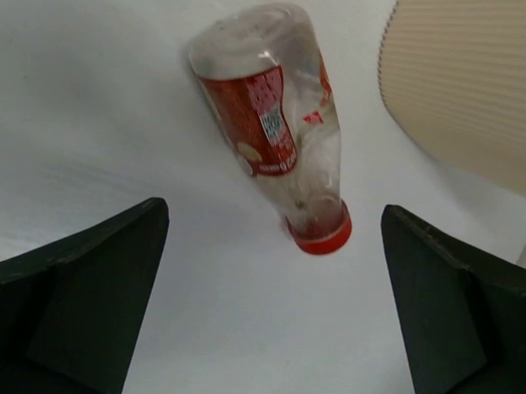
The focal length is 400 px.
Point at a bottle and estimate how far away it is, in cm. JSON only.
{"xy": [255, 61], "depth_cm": 15.9}
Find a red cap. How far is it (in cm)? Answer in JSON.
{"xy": [324, 245], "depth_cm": 24.3}
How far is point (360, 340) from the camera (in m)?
0.378
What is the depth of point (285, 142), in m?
0.183
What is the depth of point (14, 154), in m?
0.158
